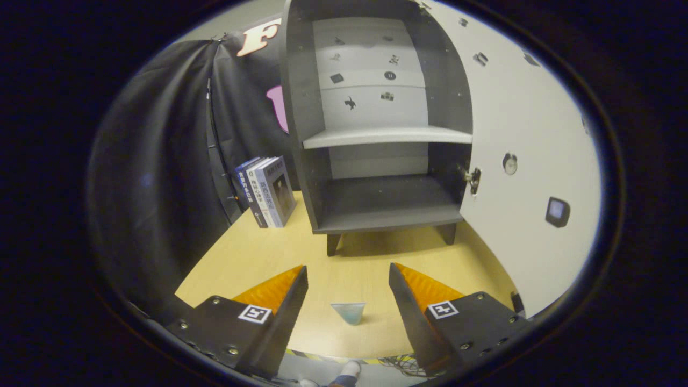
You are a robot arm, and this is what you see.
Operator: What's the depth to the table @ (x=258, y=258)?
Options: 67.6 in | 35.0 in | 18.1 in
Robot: 18.1 in
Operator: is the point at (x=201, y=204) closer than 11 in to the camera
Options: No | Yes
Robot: No
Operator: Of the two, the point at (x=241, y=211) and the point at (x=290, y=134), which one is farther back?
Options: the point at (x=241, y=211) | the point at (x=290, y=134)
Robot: the point at (x=241, y=211)
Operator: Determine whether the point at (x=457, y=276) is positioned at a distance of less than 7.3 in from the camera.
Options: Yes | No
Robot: No
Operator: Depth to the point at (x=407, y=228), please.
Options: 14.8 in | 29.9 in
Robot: 14.8 in
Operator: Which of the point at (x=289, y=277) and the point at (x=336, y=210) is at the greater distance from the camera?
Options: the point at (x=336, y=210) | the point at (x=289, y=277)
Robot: the point at (x=336, y=210)
